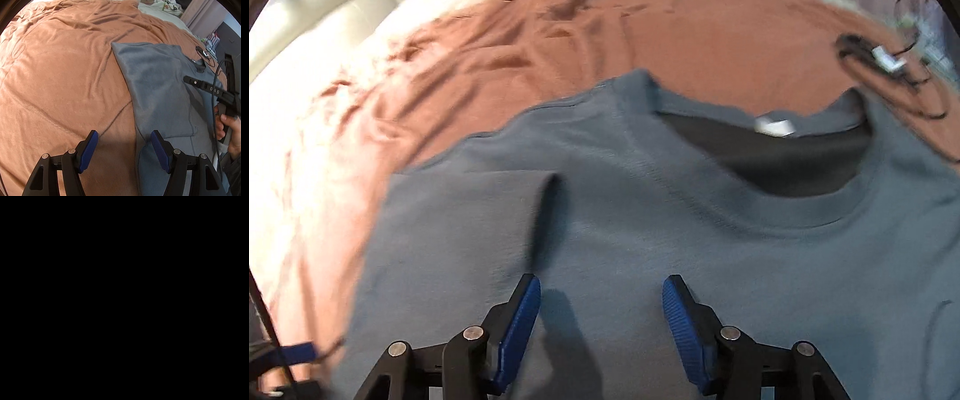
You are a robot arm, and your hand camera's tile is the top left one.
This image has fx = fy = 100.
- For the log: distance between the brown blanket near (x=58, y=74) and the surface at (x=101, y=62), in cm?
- 8.1 cm
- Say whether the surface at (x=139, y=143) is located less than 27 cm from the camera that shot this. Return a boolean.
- true
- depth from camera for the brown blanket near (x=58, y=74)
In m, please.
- 0.144 m
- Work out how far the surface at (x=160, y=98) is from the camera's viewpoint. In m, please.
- 0.164 m
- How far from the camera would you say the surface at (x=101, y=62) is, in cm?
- 17.5 cm
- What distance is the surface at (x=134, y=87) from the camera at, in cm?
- 15.9 cm
